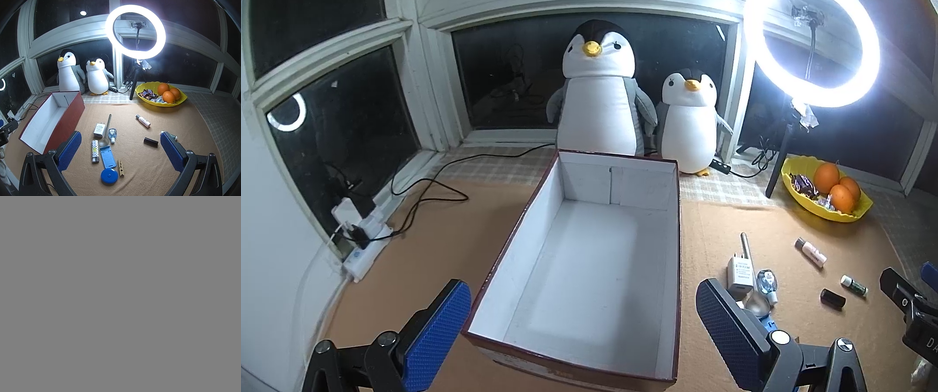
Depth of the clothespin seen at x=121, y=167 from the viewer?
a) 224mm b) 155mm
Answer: a)
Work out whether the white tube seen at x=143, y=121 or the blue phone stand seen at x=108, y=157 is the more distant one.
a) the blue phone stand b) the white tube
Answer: b)
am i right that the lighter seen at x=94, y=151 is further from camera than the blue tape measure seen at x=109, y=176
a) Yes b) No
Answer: a)
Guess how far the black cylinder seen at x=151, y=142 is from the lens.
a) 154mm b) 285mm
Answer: b)
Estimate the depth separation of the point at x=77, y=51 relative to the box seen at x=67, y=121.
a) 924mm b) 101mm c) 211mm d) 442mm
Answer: c)
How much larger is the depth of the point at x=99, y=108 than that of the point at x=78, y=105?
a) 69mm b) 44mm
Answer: a)
